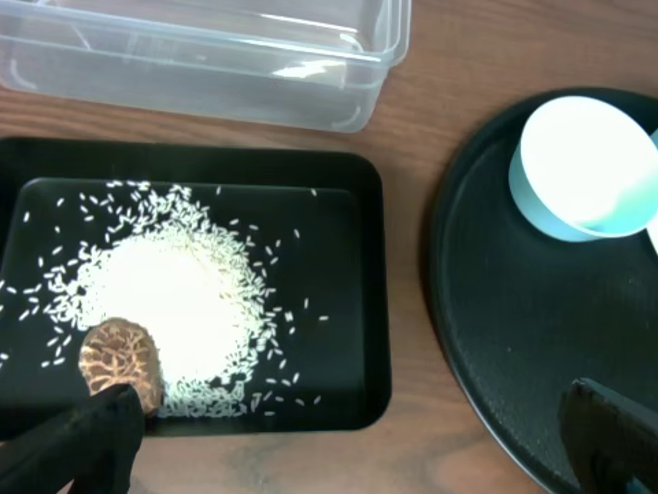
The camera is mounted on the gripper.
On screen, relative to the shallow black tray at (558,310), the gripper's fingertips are lower.
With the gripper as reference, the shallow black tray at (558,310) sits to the right.
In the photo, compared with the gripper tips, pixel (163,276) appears higher.
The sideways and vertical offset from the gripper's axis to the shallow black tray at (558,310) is 15.9 cm right and 12.2 cm down.
